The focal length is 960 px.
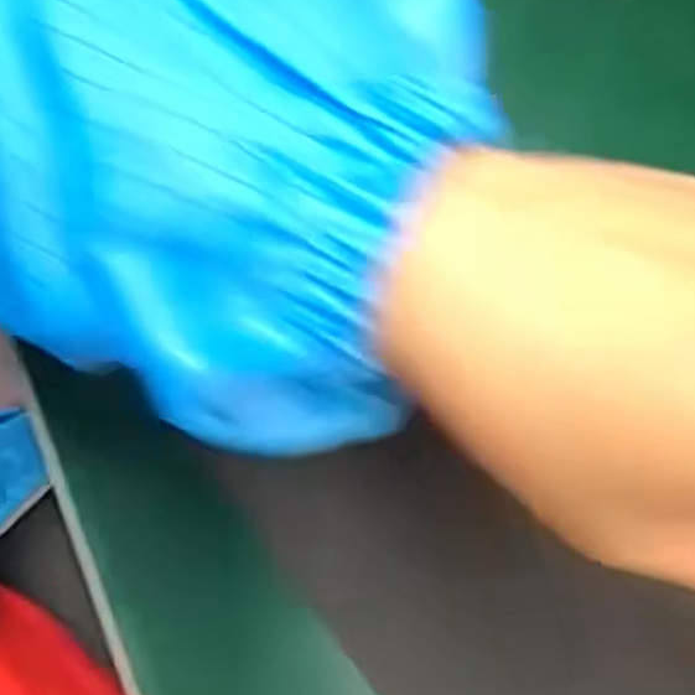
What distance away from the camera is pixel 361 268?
0.143 meters

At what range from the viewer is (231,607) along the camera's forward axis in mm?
269

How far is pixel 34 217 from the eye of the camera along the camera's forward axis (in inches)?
6.28

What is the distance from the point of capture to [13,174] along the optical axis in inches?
6.43

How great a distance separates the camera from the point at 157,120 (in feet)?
0.490

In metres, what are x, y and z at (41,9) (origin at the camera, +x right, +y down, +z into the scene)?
(-0.050, -0.056, 0.157)

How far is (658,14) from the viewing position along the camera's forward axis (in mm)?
324

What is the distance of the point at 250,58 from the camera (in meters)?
0.147

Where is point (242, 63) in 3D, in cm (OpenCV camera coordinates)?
(-1.6, -4.4, 14.7)

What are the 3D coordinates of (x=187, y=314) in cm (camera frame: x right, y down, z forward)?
(-2.4, -0.5, 14.7)

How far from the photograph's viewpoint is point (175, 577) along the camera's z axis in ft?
0.896

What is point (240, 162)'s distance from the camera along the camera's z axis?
0.146m
